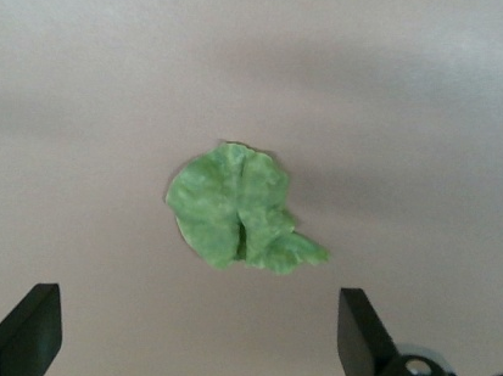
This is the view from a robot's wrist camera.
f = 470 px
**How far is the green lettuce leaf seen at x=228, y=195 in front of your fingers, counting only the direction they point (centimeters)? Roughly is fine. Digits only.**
22

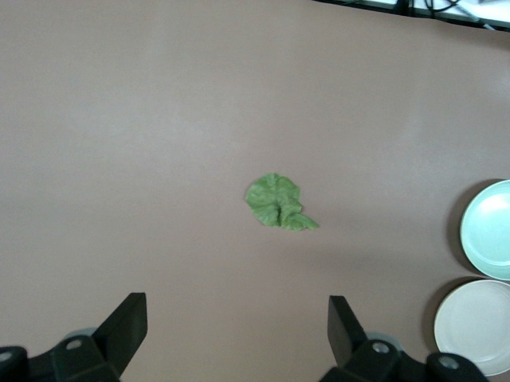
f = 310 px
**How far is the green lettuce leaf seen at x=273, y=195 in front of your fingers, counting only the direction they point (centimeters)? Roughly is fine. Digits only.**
45

